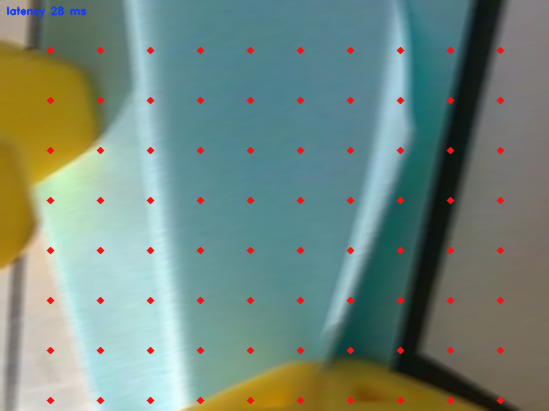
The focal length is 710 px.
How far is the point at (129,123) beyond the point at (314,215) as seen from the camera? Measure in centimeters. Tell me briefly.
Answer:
3.1 cm behind.
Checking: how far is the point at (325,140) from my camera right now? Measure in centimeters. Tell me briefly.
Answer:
9.1 cm, roughly.
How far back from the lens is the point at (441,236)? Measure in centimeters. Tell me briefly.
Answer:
Somewhere near 8.4 cm.
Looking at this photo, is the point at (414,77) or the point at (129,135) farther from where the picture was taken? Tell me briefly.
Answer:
Looks like the point at (129,135).
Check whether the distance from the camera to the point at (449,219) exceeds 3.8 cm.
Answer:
Yes.
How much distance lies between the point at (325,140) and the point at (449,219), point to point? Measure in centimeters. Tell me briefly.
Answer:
Close to 1.9 cm.
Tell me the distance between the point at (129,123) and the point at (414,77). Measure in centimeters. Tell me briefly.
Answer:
Around 6.0 cm.
